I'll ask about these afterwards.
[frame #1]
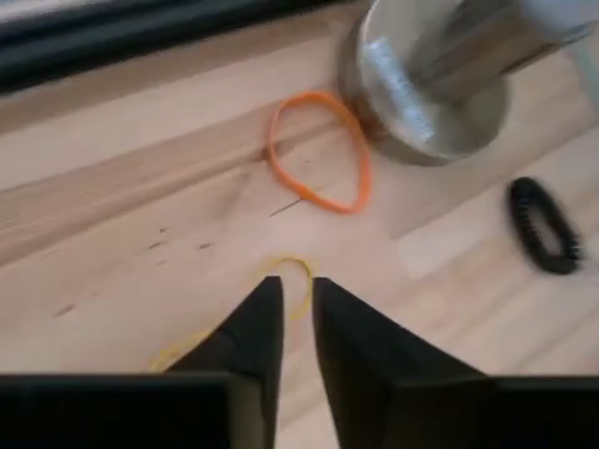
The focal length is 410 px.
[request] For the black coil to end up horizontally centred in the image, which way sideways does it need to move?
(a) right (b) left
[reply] b
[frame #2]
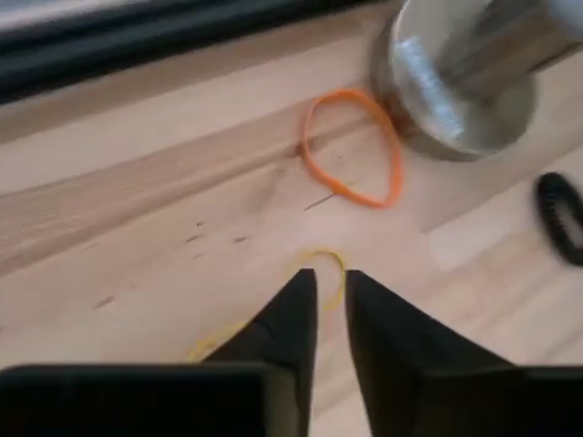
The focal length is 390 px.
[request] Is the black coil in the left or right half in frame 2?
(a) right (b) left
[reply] a
